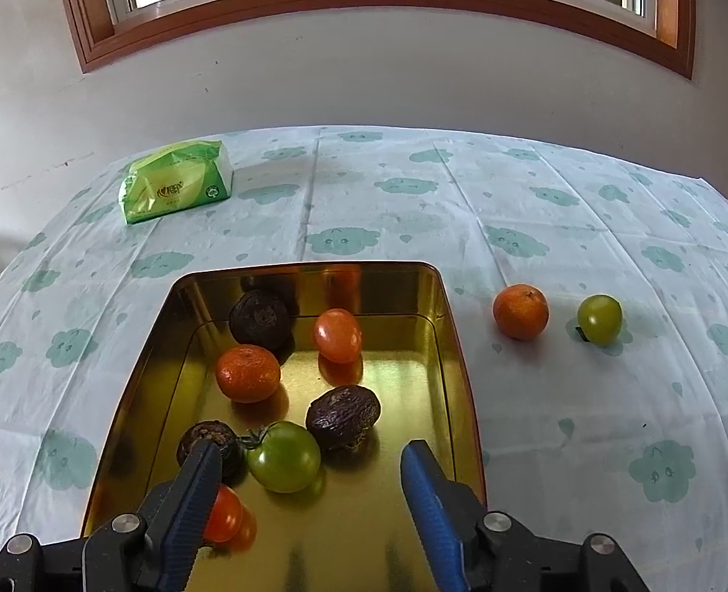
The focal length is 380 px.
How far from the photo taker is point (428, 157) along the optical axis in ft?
1.628

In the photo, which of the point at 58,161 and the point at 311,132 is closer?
the point at 311,132

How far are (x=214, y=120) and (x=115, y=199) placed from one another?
0.434 meters

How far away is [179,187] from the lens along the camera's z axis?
1.304 feet

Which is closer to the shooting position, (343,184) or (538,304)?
(538,304)

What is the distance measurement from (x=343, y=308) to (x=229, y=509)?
0.149 metres

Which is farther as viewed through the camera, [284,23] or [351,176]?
[284,23]

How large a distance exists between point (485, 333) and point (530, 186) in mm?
275

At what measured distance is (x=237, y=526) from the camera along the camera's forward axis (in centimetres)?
15.3

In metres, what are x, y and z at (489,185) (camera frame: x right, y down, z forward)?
(0.153, -0.135, 0.435)

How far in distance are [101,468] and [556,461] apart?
0.244m

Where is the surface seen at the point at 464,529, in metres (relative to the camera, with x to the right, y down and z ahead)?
(0.024, 0.049, 0.070)

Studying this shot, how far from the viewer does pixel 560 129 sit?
0.773 meters

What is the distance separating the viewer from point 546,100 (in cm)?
73.2

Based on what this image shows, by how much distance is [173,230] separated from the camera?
38.2cm

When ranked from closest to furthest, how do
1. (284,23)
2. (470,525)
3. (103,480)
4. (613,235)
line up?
(470,525) < (103,480) < (613,235) < (284,23)

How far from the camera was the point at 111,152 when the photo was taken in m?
0.838

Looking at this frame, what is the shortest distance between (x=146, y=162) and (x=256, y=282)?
0.918ft

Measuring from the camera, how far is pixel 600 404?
215 millimetres

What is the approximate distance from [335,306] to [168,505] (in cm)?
19.6

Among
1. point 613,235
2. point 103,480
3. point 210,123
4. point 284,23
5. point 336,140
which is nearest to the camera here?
point 103,480

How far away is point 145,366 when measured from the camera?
0.617 ft

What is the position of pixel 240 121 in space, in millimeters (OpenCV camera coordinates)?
(-275, -423, 809)
